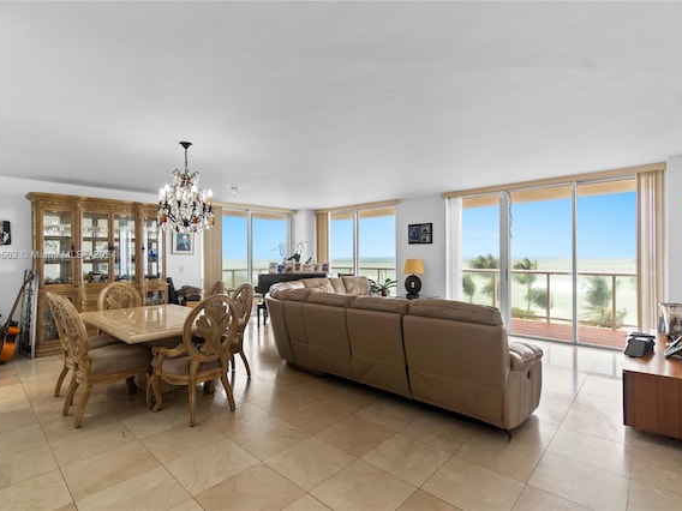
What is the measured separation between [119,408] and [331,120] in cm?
297

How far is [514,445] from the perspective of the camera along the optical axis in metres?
2.52

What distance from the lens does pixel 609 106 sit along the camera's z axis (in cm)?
270

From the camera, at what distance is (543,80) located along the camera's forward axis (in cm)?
231

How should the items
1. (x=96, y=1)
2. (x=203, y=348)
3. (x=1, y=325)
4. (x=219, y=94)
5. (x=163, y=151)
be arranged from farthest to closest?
(x=1, y=325) → (x=163, y=151) → (x=203, y=348) → (x=219, y=94) → (x=96, y=1)

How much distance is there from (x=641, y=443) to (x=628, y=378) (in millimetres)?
425

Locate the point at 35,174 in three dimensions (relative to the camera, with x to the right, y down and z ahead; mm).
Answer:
(-3849, -1021, 4792)

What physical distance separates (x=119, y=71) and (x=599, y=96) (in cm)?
307

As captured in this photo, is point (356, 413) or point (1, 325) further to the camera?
point (1, 325)

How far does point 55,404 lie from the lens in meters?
3.27

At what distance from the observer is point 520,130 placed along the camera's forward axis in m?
3.23

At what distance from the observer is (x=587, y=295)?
18.2 ft

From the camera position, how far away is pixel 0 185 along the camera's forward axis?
4918 mm

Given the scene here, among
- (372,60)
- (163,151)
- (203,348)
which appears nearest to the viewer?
(372,60)

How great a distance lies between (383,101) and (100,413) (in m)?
3.30

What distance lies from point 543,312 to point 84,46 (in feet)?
21.4

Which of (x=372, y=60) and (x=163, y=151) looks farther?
(x=163, y=151)

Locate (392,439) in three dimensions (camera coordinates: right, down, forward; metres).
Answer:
(0.36, 1.29, 2.62)

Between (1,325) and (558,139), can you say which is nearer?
(558,139)

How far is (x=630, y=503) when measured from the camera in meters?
1.93

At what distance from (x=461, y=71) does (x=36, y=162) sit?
4.55 m

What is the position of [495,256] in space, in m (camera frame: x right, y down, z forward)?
(2.53, 0.01, 6.10)

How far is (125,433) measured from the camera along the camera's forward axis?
2727mm
